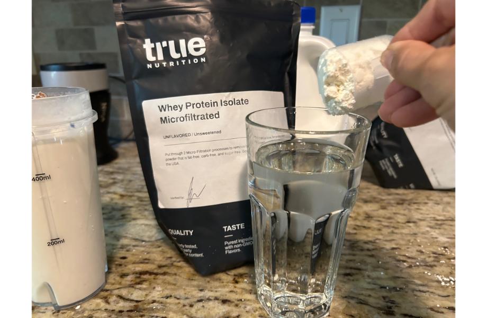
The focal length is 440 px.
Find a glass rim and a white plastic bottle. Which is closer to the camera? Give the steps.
Glass rim: pixel (310, 132), depth ≈ 29.0 cm
White plastic bottle: pixel (309, 61), depth ≈ 47.8 cm
Compare the depths: 29.0 < 47.8
Closer to the camera: glass rim
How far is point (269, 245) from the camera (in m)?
0.343
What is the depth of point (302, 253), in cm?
33.4
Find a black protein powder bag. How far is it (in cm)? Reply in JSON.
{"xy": [413, 155], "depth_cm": 51.6}
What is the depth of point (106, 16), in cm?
69.5
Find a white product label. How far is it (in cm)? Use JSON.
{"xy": [202, 146], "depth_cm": 34.9}
